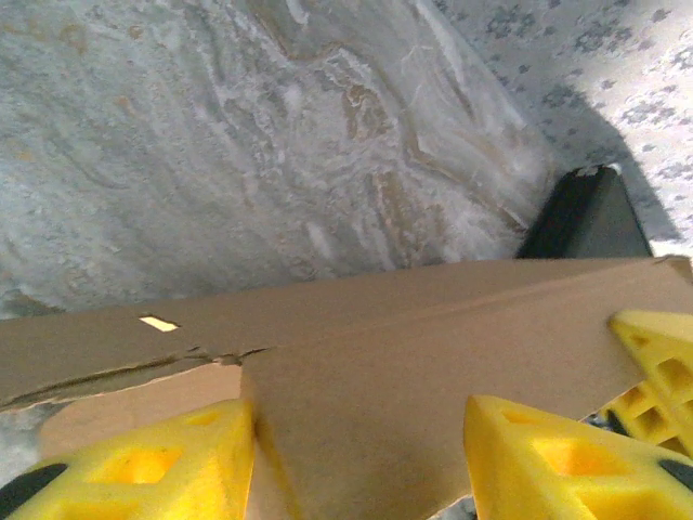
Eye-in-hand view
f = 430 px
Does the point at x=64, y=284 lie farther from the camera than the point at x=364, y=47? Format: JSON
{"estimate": false}
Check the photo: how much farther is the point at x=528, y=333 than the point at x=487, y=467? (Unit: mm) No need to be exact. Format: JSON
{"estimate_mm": 71}
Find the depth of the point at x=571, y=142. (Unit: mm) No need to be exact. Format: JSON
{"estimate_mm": 545}
